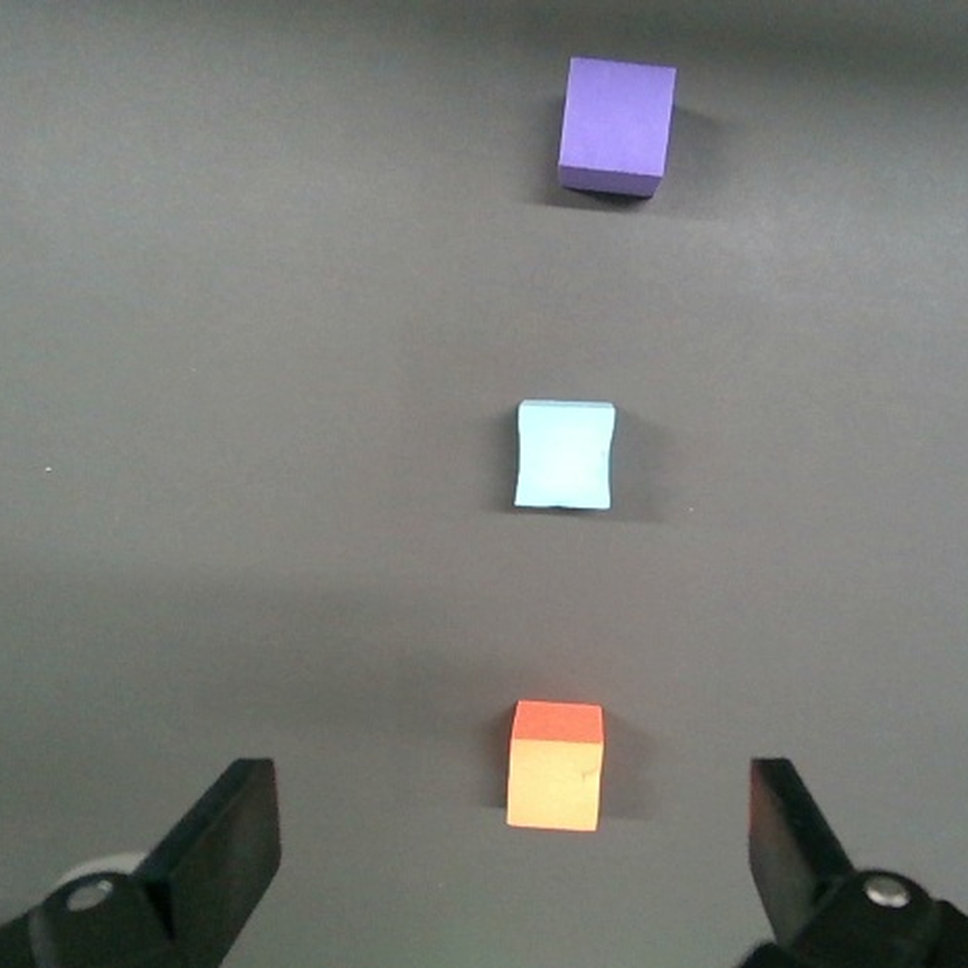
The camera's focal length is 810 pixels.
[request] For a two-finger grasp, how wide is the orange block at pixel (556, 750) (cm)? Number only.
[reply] 5.9
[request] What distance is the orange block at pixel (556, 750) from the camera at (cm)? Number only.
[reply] 53.1
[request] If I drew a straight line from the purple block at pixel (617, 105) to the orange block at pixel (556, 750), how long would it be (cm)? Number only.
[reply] 40.0
